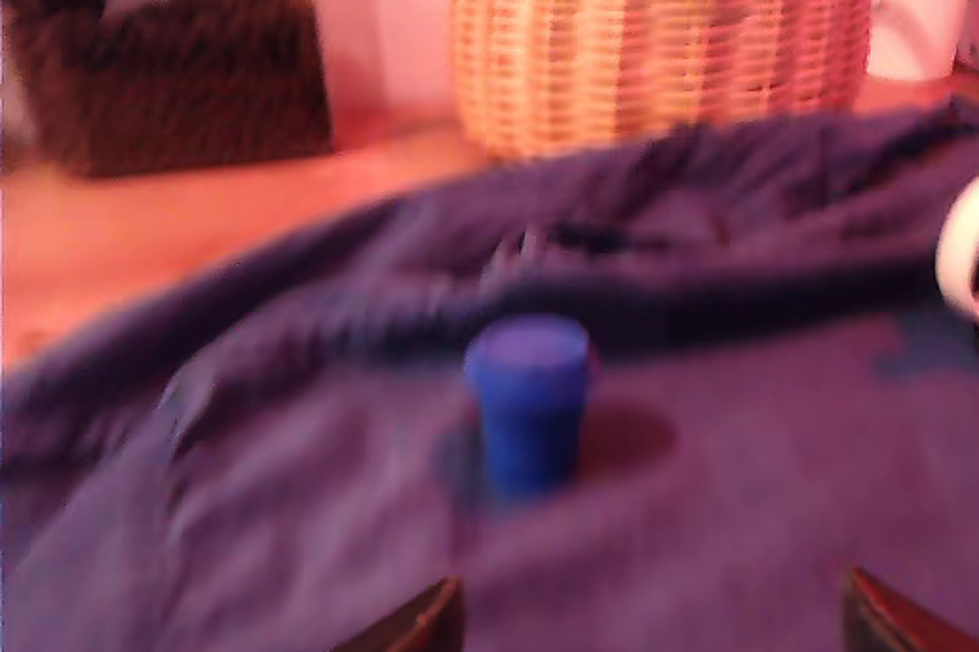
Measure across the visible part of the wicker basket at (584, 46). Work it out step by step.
Real span: about 20.8 cm
Opposite edges: (455, 52), (865, 52)
Apparent span = 865 - 455 = 410 px
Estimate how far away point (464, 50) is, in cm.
43.3
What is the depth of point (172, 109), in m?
0.434
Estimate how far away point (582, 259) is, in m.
0.274
